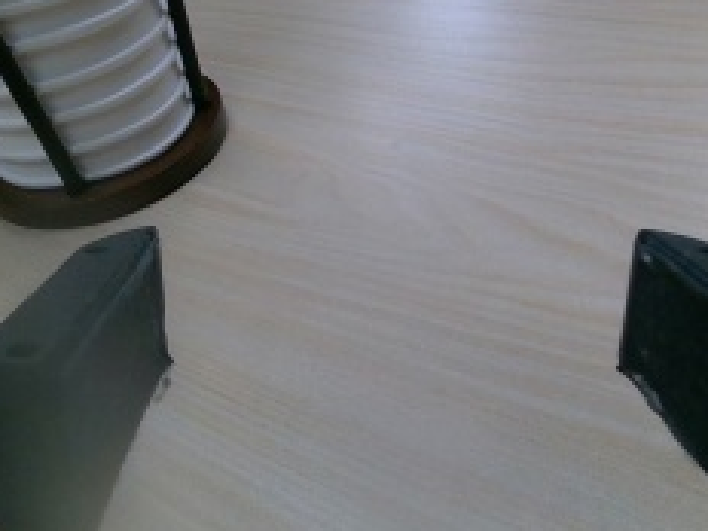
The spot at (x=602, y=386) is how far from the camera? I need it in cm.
16.9 centimetres.
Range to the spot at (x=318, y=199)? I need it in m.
0.238 metres.
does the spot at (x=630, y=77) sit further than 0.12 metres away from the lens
Yes.
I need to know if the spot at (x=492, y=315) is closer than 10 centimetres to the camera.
No.
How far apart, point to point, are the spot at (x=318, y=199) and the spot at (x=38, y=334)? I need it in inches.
6.8 inches.
